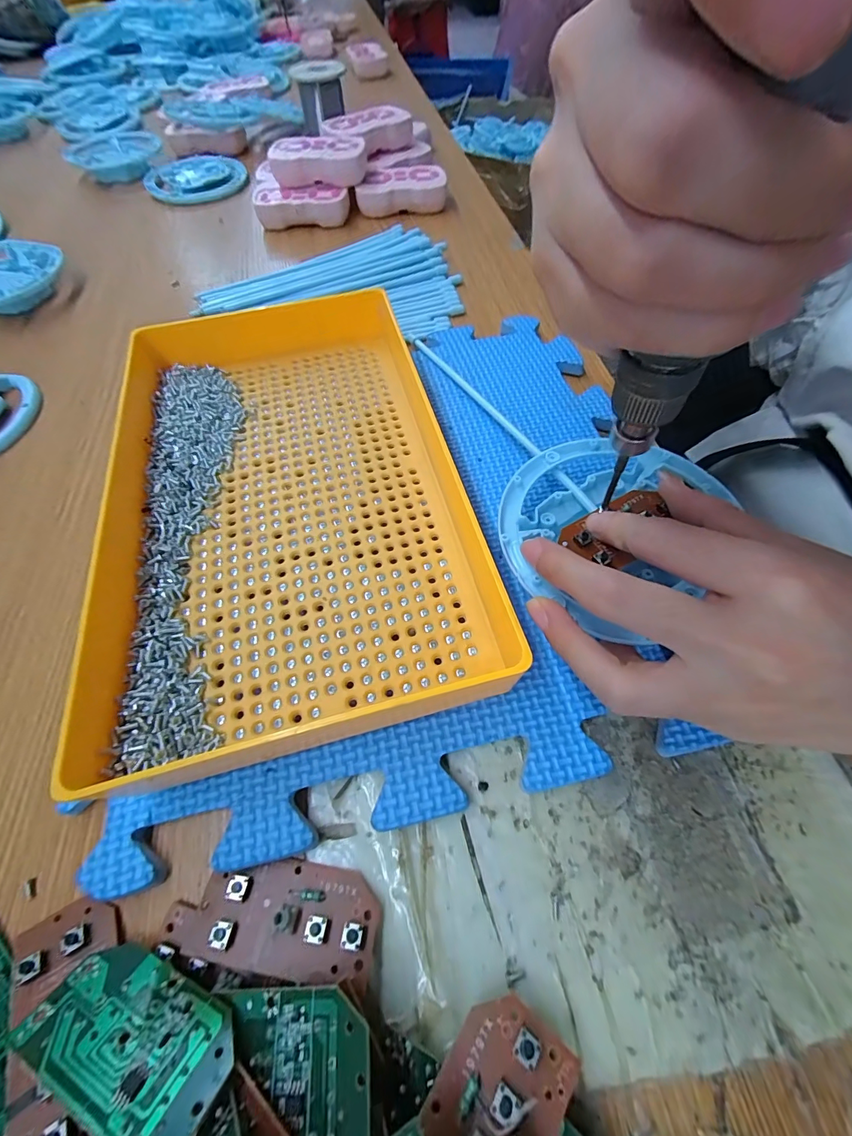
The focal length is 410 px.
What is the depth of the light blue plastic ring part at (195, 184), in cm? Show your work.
Endpoints: (146, 190), (246, 169)
Real size ≈ 11.3 cm
Size in the image = sqrt((246 - 146)^2 + (190 - 169)^2) = 102 px
Depth = focal length * real size / size in the image = 410 * 11.3 / 102 = 45.4 cm
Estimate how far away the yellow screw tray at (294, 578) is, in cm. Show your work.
Endpoints: (290, 303), (290, 753)
Real size ≈ 22.4 cm
Size in the image = 753 - 303 = 450 px
Depth = focal length * real size / size in the image = 410 * 22.4 / 450 = 20.4 cm
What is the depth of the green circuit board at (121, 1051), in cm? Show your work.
Endpoints: (61, 982), (202, 1124)
Real size ≈ 5.5 cm
Size in the image = sqrt((202 - 61)^2 + (1124 - 982)^2) = 200 px
Depth = focal length * real size / size in the image = 410 * 5.5 / 200 = 11.3 cm
